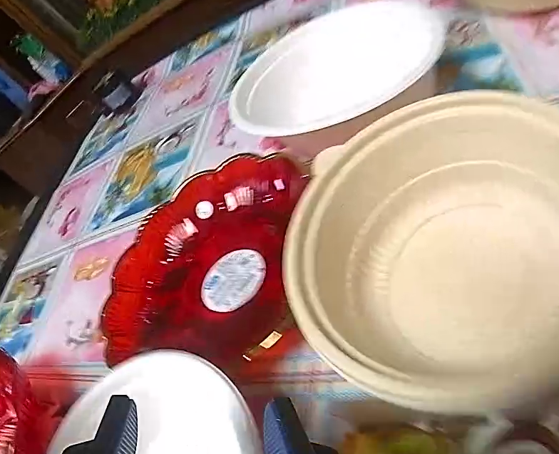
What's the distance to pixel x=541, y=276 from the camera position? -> approx. 17.0 centimetres
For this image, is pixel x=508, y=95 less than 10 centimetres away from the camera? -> no
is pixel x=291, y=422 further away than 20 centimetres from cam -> no
